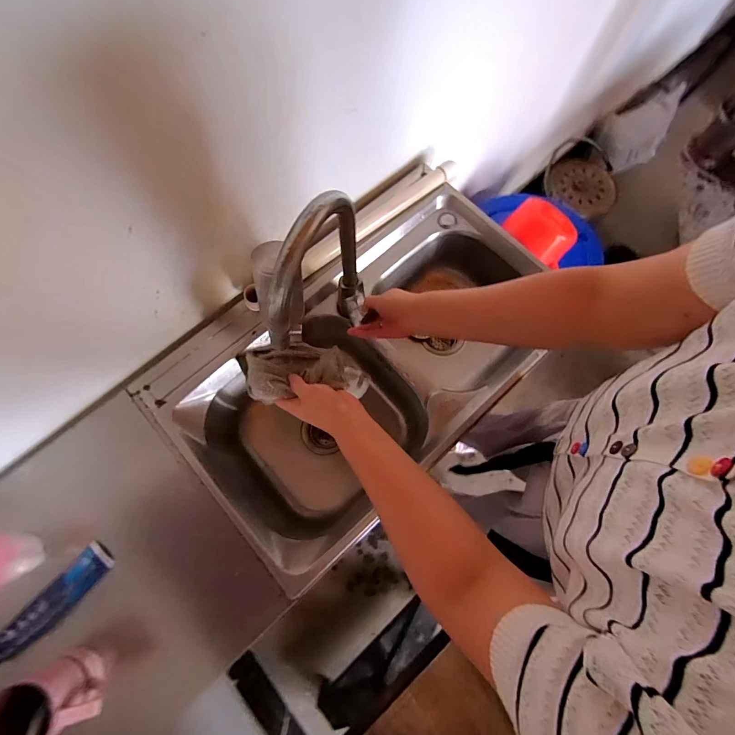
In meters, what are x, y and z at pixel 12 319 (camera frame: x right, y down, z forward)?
(-0.567, -0.076, 0.559)

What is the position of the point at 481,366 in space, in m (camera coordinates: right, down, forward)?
(0.254, -0.002, 0.807)

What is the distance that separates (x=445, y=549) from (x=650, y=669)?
0.190 metres

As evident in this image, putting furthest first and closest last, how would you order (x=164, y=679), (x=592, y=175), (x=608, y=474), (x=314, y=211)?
(x=592, y=175), (x=164, y=679), (x=314, y=211), (x=608, y=474)

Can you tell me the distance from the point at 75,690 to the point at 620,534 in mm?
678

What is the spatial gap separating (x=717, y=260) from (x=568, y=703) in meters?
0.300

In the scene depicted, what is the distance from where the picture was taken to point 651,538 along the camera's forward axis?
213 mm

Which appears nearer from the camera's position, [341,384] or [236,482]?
[341,384]

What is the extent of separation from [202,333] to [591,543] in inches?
26.46

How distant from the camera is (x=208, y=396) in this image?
637 mm

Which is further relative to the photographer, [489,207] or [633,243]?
[633,243]

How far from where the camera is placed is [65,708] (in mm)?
439

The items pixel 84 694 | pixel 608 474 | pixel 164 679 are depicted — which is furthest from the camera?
pixel 164 679

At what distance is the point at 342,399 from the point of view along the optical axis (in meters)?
0.452

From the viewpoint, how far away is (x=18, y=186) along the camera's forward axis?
0.488 metres

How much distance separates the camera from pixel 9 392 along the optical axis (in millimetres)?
595

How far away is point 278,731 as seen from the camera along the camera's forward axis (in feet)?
3.302

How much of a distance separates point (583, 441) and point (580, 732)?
8.80 inches

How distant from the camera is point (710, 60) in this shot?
5.612 feet

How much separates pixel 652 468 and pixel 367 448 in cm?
25.9

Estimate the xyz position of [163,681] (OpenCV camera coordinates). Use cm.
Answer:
(-33.6, 51.6, 57.7)

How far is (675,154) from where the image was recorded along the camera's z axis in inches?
66.36

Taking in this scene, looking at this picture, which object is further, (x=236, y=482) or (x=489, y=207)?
(x=489, y=207)
